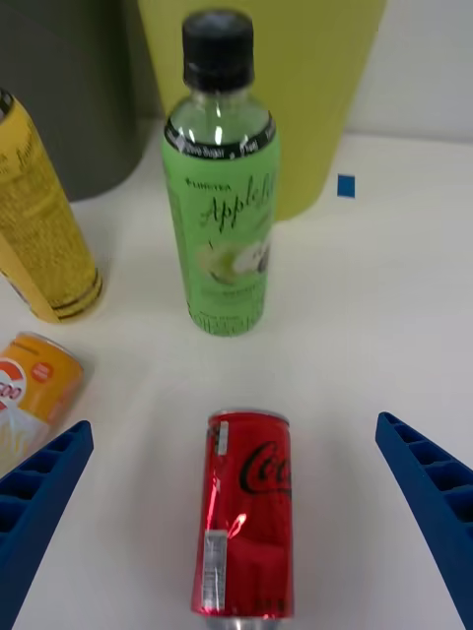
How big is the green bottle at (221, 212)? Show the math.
True size ≈ 20.5 cm
Endpoints: (221, 8), (221, 335)
Apparent size = 335 − 8 = 327 px
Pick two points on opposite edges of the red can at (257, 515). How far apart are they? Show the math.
True size ≈ 4.6 cm
Endpoints: (201, 515), (291, 515)
Apparent size = 291 − 201 = 90 px
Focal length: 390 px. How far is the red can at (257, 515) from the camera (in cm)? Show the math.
Depth = focal length × true size / apparent size = 390 × 4.6 / 90 = 19.9 cm
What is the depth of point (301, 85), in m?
0.273
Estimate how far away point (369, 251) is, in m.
0.358
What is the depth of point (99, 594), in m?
0.216
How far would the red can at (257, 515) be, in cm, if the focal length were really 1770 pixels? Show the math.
Depth = focal length × true size / apparent size = 1770 × 4.6 / 90 = 90.5 cm
